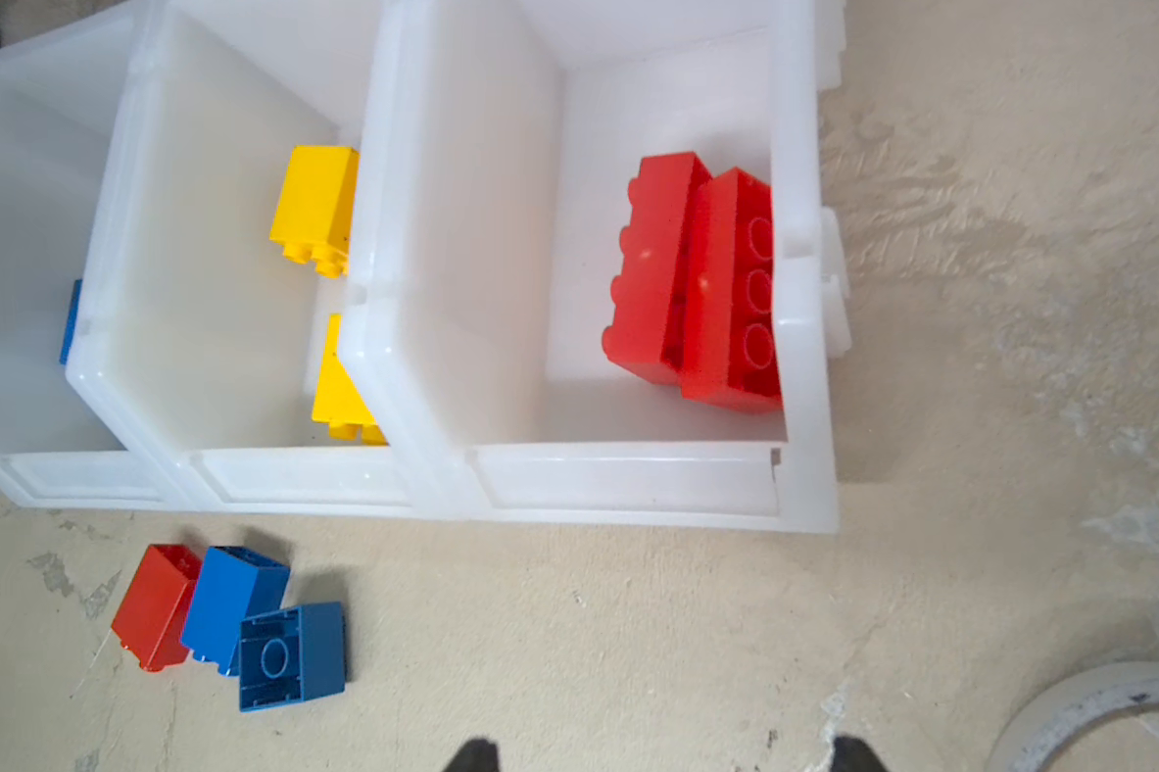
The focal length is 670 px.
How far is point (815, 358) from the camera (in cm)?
14.6
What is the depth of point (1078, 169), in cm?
20.0
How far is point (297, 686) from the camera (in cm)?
24.8
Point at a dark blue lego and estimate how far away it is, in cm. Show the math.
Location: (292, 644)
Endpoints: (240, 665), (345, 646)
Size in the image = √((345 - 240)² + (665 - 646)²) = 107 px
Actual size ≈ 4.1 cm
Distance = focal length × actual size / size in the image = 670 × 4.1 / 107 = 25.7 cm
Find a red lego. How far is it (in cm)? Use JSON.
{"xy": [148, 623], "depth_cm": 28.3}
